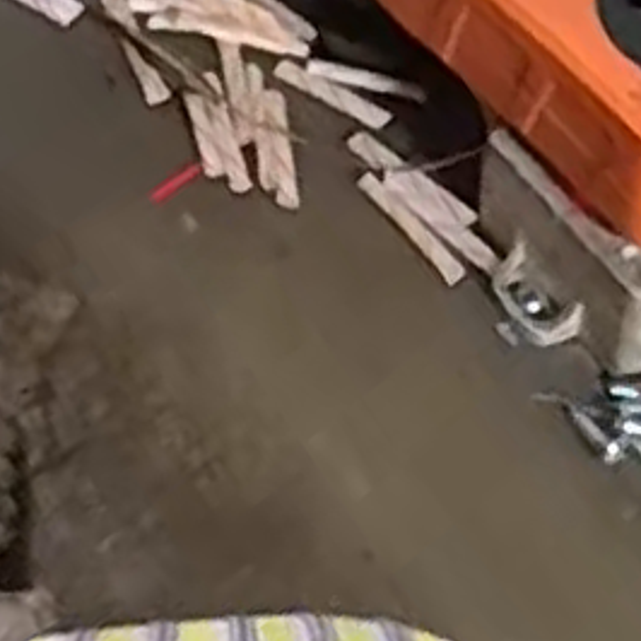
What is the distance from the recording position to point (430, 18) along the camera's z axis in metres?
0.29

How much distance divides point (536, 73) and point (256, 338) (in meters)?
0.08

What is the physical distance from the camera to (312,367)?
30.1 centimetres

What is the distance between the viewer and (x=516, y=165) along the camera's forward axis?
0.945 feet

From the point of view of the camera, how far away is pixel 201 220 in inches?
12.61

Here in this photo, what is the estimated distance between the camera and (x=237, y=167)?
32.4 cm

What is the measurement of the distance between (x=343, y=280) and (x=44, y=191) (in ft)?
0.22

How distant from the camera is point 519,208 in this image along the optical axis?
0.29 m

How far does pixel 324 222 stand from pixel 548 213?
0.182ft

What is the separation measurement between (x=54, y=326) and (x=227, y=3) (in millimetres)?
91

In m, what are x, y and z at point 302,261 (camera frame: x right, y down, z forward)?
(-0.004, -0.013, 0.316)

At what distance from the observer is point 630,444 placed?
28.5cm

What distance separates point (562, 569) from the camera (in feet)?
0.90

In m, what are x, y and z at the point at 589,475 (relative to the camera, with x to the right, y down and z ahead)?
(0.052, 0.030, 0.284)

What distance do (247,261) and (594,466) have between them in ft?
0.28

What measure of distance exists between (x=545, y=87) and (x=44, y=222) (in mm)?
115

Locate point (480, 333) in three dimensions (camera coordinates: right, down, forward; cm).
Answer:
(3.3, 0.3, 30.1)

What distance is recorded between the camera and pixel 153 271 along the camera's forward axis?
12.35 inches
